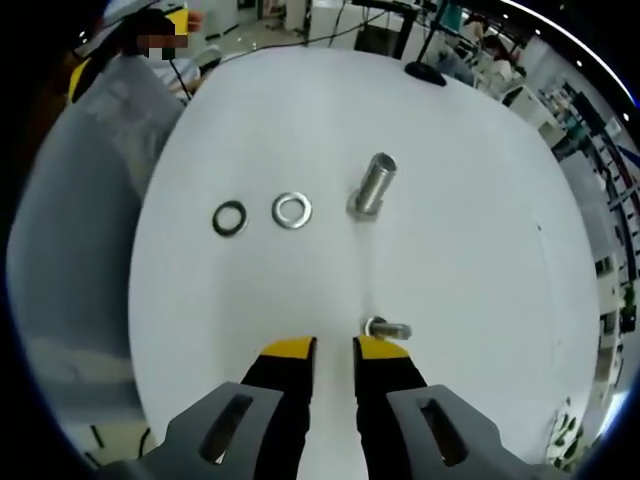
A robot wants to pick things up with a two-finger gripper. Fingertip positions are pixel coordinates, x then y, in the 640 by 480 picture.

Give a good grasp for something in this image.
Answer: [[346, 183], [397, 195]]

